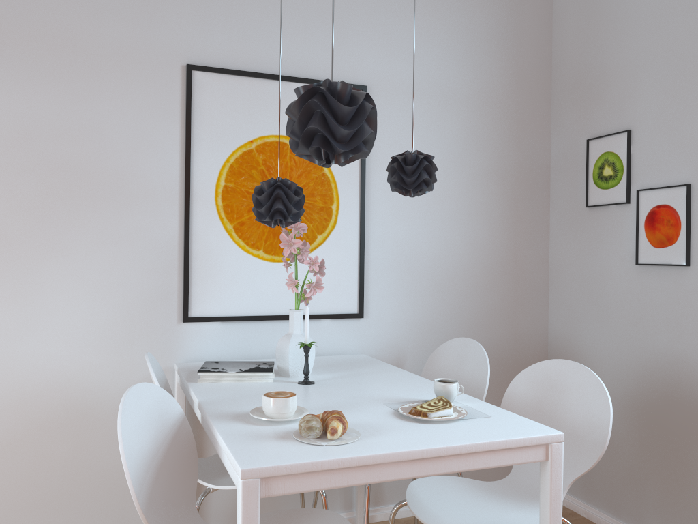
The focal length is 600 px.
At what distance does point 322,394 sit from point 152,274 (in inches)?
36.7

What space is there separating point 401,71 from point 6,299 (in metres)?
1.93

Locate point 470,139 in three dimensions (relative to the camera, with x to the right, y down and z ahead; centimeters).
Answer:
(68, -56, 295)

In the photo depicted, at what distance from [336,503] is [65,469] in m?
1.15

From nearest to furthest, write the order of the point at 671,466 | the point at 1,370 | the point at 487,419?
the point at 487,419 < the point at 1,370 < the point at 671,466

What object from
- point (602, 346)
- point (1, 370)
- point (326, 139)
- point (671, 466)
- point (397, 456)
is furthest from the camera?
point (602, 346)

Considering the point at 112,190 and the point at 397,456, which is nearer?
the point at 397,456

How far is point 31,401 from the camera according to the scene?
228 cm

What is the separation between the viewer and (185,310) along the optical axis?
246 cm

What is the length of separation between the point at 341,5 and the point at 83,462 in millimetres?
2203

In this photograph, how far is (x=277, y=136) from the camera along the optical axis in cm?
260

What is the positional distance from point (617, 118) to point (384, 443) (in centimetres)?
203

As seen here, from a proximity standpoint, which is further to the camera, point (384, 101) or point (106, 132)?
point (384, 101)

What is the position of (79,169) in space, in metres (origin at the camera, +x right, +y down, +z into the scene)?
(-0.97, -0.33, 2.34)

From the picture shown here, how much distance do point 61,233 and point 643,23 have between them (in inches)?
100

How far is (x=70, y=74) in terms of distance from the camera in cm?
232

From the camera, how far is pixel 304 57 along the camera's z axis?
265cm

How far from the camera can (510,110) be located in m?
3.03

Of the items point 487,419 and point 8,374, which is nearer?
point 487,419

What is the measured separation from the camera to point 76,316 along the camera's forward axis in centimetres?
233

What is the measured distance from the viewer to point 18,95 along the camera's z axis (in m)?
2.26

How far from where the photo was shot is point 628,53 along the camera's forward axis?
2.66 meters

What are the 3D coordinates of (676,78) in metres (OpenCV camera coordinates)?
(1.39, -0.71, 2.43)
